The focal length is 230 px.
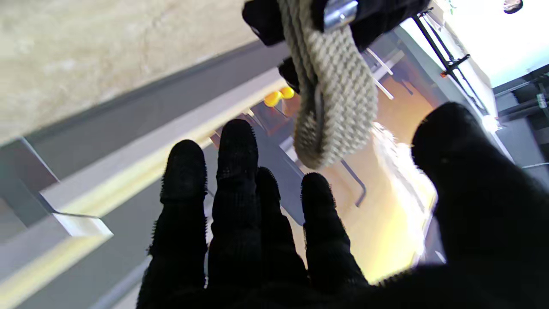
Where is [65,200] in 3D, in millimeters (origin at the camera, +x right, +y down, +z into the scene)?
(-280, 62, 311)

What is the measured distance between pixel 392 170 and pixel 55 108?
0.70m

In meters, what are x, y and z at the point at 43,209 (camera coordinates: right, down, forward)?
(-0.298, 0.071, 0.297)

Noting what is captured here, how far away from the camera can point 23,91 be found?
9.81 inches

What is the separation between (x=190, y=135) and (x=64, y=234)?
217 mm

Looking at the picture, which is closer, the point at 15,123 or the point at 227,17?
the point at 15,123

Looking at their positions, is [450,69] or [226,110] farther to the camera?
[450,69]

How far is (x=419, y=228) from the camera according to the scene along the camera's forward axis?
596mm

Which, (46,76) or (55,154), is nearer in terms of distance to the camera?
(46,76)

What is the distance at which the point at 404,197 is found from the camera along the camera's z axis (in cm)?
61.2

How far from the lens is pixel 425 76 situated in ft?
3.00

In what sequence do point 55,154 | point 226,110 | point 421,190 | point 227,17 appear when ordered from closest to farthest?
1. point 55,154
2. point 227,17
3. point 226,110
4. point 421,190

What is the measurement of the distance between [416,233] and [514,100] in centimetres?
459.3

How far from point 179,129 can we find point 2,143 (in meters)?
0.22

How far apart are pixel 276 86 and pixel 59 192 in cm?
43.3

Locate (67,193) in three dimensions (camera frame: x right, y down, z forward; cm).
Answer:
(-28.1, 5.3, 31.4)

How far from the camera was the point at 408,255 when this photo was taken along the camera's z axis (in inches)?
21.70

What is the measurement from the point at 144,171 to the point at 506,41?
4338mm

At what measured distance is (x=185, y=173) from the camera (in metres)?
0.11

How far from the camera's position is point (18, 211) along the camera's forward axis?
0.937 ft

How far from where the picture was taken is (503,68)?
132.77 inches

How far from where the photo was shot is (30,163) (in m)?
0.31

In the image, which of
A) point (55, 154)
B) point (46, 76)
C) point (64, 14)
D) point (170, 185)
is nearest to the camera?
point (170, 185)
